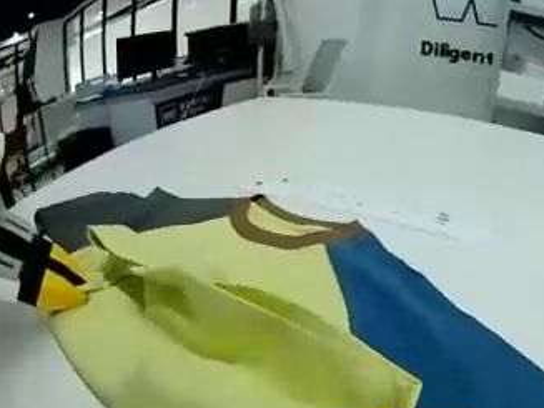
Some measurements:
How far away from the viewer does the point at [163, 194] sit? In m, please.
The point at [163, 194] sits about 0.43 meters away.
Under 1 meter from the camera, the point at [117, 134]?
No
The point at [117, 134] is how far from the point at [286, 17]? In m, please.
They're about 1.42 meters apart.
